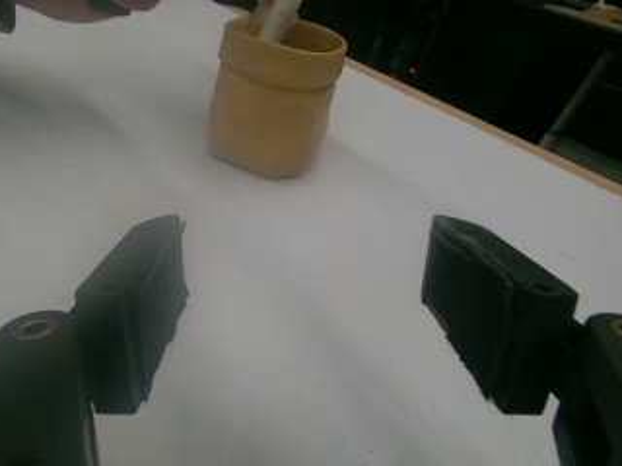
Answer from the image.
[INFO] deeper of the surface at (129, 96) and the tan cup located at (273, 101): surface at (129, 96)
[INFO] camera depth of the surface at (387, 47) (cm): 179
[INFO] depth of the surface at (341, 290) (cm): 20
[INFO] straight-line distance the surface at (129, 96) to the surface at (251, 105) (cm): 13
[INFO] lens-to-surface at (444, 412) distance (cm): 16
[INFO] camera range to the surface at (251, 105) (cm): 23
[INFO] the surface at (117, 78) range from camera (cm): 32
